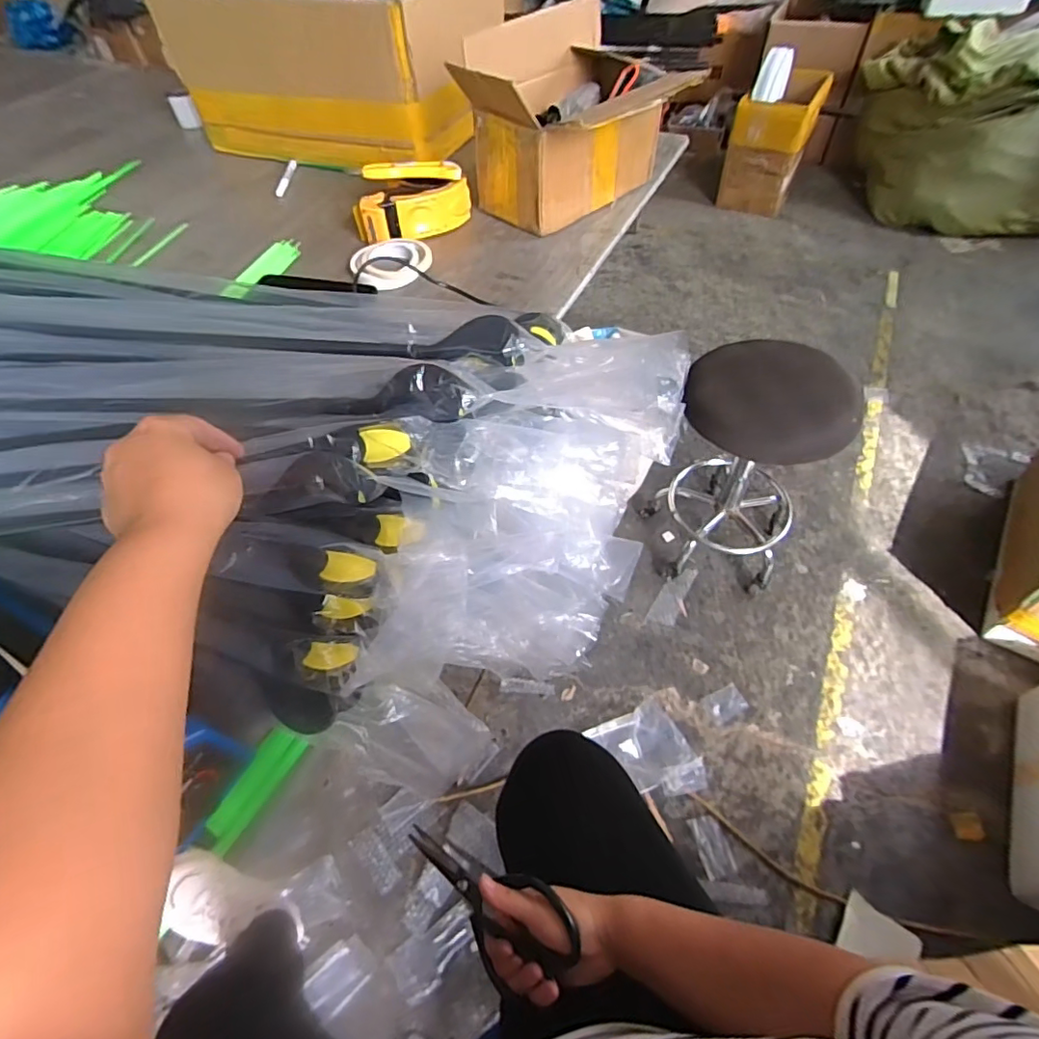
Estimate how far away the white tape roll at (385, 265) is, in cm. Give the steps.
Edges: (350, 274), (432, 252)
Physical size ~ 11.7 cm
Size in pixels = sqrt((432 - 350)**2 + (274 - 252)**2) = 85 px
Focal length ~ 550 px
Distance from the camera = focal length * physical size / size in pixels = 550 * 11.7 / 85 = 75.7 cm
